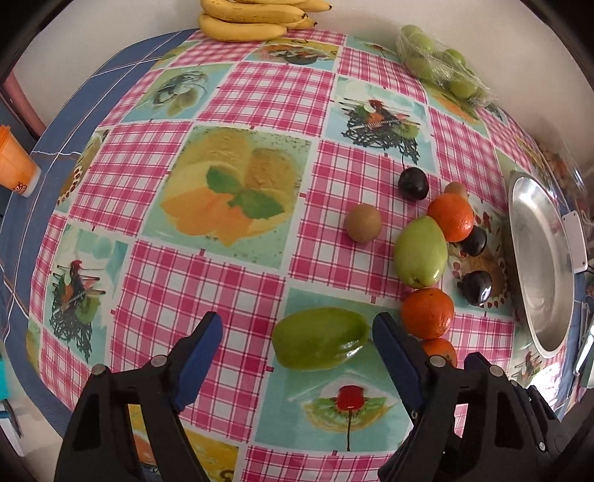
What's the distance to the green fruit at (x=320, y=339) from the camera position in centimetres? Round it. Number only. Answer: 11
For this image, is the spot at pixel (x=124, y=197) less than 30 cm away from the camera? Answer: yes
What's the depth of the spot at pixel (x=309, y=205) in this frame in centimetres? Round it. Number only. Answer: 17
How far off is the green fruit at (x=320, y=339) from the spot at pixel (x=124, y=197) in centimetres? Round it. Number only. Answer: 20
